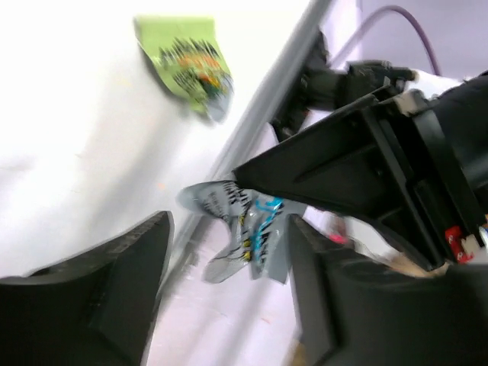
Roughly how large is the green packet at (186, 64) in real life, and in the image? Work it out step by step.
Actual span ~ 9.3 cm
Endpoints: (171, 15), (203, 116)
Span in pixels = sqrt((203 - 171)**2 + (116 - 15)**2) = 106 px
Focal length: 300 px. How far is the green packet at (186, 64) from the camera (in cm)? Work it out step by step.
Depth = focal length * actual span / span in pixels = 300 * 9.3 / 106 = 26.3 cm
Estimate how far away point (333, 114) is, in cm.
16.3
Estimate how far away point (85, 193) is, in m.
0.217
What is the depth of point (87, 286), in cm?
7.6
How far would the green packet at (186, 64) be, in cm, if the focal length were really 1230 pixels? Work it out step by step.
Depth = focal length * actual span / span in pixels = 1230 * 9.3 / 106 = 107.9 cm
